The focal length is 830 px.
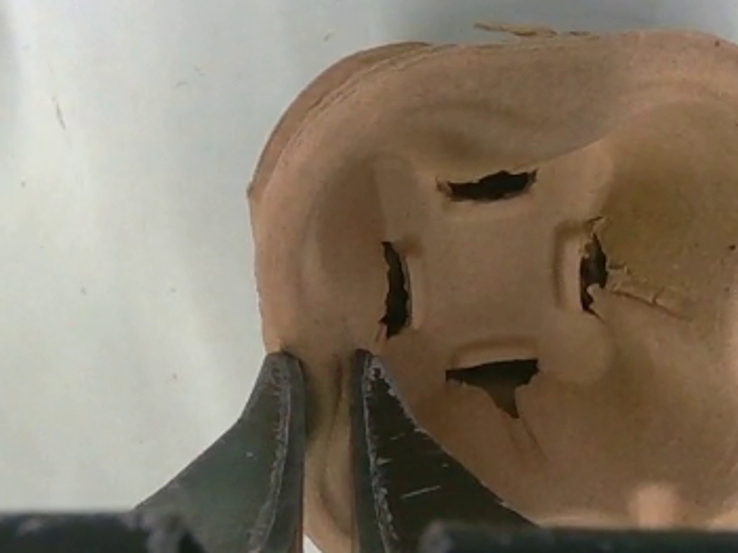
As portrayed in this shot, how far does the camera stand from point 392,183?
0.535ft

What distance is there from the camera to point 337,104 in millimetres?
133

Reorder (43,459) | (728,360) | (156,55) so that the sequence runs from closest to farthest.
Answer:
1. (728,360)
2. (156,55)
3. (43,459)

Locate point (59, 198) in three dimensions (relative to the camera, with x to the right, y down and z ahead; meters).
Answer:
(-0.102, -0.026, 0.266)

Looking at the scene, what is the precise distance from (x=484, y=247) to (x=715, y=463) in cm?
6.2

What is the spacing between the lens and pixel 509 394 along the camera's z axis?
182mm

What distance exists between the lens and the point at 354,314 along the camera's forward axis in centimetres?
15.1

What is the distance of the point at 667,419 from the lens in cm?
16.4

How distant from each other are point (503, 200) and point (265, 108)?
91 mm

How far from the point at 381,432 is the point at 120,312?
0.617 ft

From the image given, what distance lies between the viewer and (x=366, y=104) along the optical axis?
0.430 ft

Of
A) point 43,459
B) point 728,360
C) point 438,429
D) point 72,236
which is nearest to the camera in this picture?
point 728,360

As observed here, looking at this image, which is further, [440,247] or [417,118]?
[440,247]

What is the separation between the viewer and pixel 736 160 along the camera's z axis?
0.465 feet

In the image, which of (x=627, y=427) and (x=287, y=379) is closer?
(x=287, y=379)

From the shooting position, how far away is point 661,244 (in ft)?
0.53

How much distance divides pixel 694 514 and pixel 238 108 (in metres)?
0.16

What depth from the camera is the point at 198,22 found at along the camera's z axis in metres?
0.23

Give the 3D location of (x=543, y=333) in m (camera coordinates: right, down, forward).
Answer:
(0.038, 0.012, 0.182)

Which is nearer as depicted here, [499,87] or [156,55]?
[499,87]

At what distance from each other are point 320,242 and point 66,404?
0.19 m

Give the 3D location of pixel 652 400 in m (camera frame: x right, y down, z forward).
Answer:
(0.057, 0.025, 0.167)

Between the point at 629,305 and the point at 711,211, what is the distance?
0.03 m
